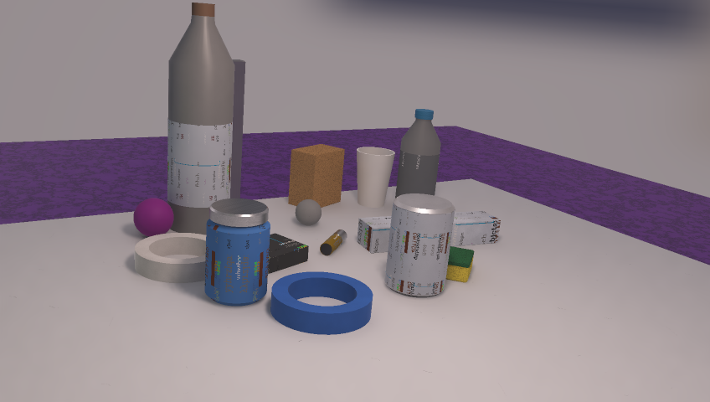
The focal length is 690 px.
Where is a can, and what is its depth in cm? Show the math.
Location: (419, 244)
Edge pixels: (412, 297), (425, 194)
Size in pixels = sqrt((425 - 412)^2 + (297 - 194)^2) = 104 px
Physical size ≈ 12.3 cm
Distance = focal length * physical size / size in pixels = 690 * 12.3 / 104 = 81.6 cm
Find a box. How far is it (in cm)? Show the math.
Location: (316, 174)
Edge pixels: (289, 173), (341, 177)
Size in pixels = sqrt((341 - 289)^2 + (177 - 173)^2) = 52 px
Physical size ≈ 9.0 cm
Distance = focal length * physical size / size in pixels = 690 * 9.0 / 52 = 119.4 cm
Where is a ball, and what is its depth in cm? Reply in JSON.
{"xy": [308, 212], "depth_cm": 101.6}
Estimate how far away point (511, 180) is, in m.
5.062
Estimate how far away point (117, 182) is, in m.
4.135
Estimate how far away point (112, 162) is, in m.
4.583
